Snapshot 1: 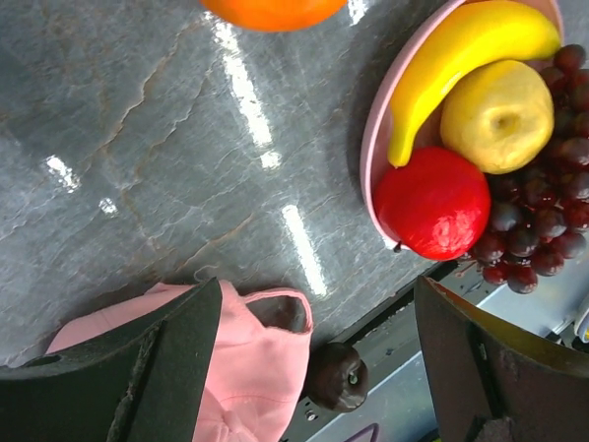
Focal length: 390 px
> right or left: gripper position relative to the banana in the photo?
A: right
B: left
B
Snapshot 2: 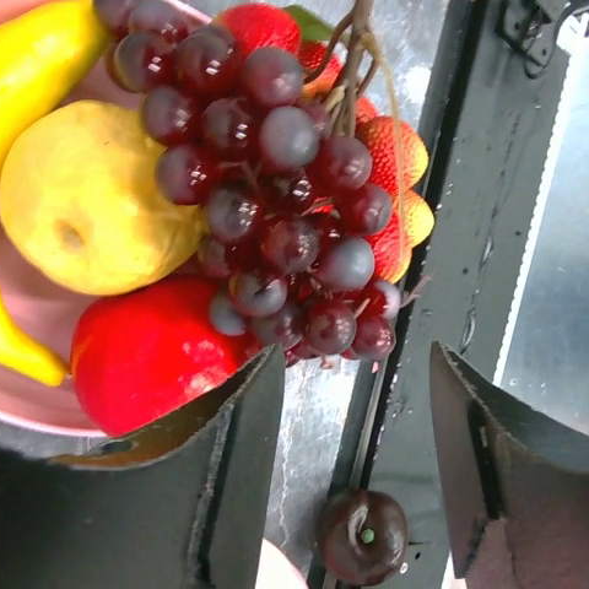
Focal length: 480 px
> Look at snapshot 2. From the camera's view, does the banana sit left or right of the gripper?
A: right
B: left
B
